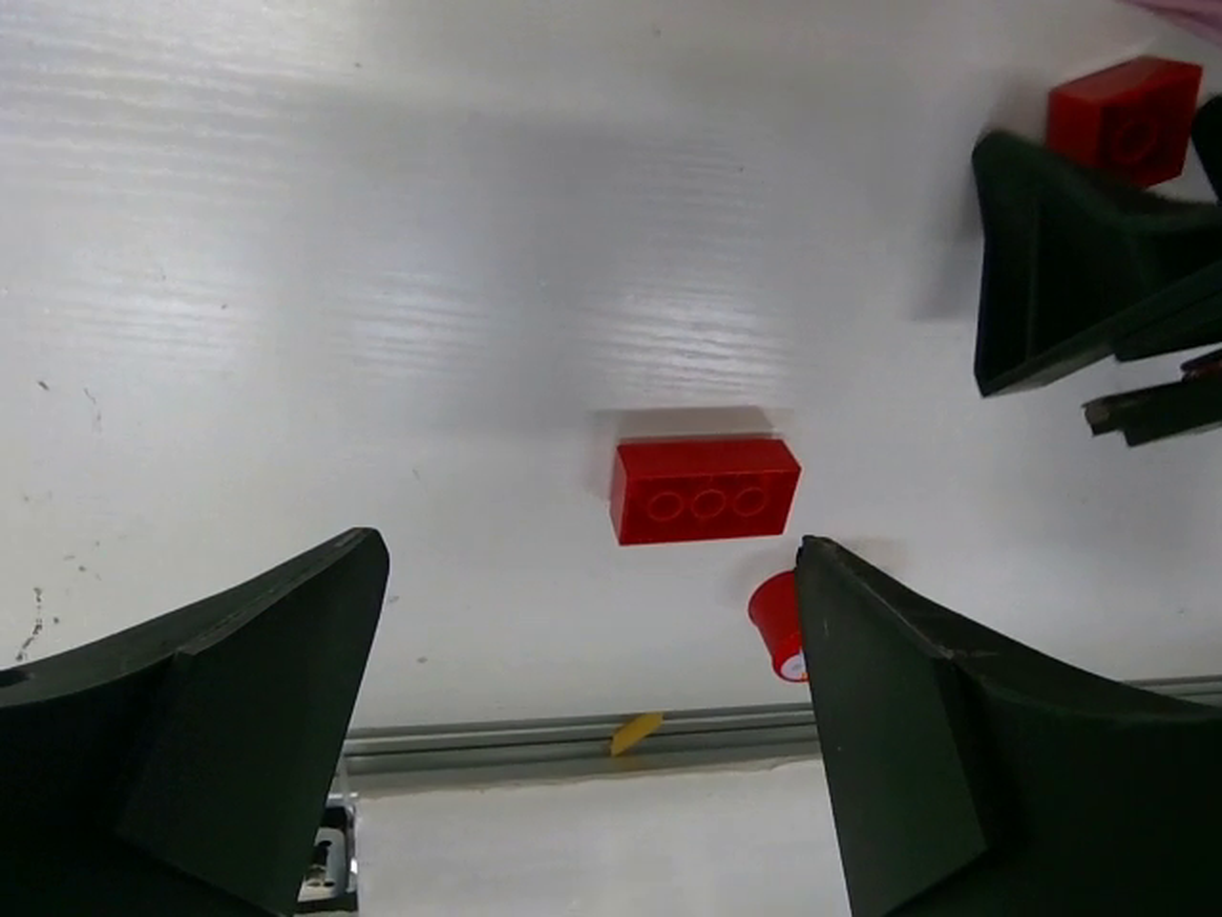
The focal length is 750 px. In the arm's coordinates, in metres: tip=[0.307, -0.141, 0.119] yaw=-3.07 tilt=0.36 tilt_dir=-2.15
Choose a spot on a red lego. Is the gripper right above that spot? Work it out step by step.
Red lego: pixel (676, 488)
Where the gripper would land: (517, 328)
Offset right in the picture ≈ 0.049 m
Offset up in the picture ≈ -0.057 m
Picture right, in the arm's axes = (cos(yaw), sin(yaw)) = (cos(-3.07), sin(-3.07)) = (-0.997, -0.072)
Picture up, in the arm's axes = (-sin(yaw), cos(yaw)) = (0.072, -0.997)
Move = offset right * picture right + offset up * picture up = 0.049 * (-0.997, -0.072) + (-0.057) * (0.072, -0.997) = (-0.053, 0.053) m
New position = tip + move = (0.307, -0.141) + (-0.053, 0.053) = (0.254, -0.088) m
Distance to move = sqrt((-0.053)^2 + 0.053^2) = 0.075 m
Lined up (within 0.02 m)? 0.075 >= 0.02, so no
